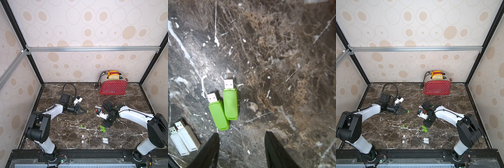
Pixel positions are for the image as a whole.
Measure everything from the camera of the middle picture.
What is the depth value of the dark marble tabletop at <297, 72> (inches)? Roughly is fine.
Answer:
5
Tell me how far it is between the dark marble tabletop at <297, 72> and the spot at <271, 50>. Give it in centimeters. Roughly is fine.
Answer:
4
